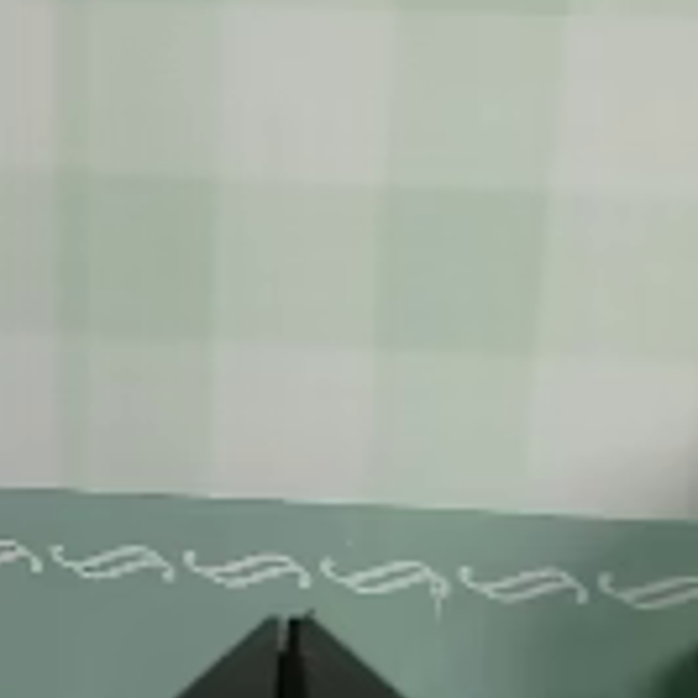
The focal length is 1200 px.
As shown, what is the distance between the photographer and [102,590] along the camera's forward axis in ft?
1.046

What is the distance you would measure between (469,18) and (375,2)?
0.023m

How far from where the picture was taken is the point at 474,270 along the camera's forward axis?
1.004ft

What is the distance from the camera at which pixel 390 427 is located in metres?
0.312

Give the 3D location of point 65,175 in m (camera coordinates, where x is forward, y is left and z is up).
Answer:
(0.301, 0.071, 0.044)

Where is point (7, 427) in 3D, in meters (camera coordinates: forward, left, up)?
(0.312, 0.090, -0.021)

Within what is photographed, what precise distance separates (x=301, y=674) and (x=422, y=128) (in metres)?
0.169

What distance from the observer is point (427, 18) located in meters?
0.295

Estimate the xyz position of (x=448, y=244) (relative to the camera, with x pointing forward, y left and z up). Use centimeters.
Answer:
(30.5, -2.5, 2.6)

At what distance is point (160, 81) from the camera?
0.976ft

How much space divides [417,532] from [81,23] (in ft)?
0.505

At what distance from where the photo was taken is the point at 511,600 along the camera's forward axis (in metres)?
0.319

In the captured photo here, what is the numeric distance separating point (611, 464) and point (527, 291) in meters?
0.050

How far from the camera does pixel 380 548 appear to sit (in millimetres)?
317

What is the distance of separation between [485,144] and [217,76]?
6.8cm

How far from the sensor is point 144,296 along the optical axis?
30.6 centimetres

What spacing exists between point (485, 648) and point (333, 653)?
15.7 centimetres

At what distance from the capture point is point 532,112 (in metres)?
0.300
